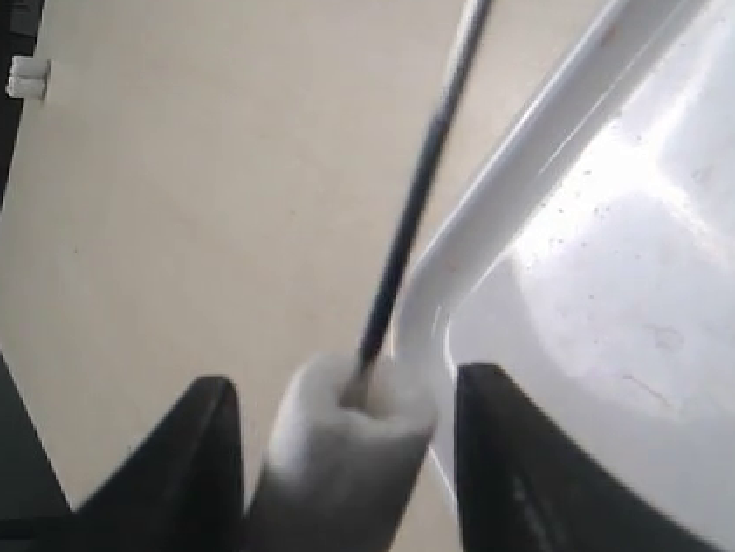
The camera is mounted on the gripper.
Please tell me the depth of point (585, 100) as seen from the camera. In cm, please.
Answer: Close to 23.1 centimeters.
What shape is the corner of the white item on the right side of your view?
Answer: The corner is rounded, with a smooth raised rim curving around it.
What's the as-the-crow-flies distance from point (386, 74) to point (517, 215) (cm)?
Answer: About 8.9 centimeters, straight-line.
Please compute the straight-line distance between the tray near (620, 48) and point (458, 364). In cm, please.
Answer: My estimate is 10.5 centimeters.
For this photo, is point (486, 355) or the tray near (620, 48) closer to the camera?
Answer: The tray near (620, 48), I think.
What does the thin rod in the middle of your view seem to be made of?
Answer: It looks like metal, with a dark section and a shinier section.
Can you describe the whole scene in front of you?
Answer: Two dark gripper fingers are on either side of a whitish piece with a thin rod extending from it. Behind it is a pale beige surface, with part of a shiny white tray with small dark specks on the right. A small white object sits near the surface's edge at the upper left.
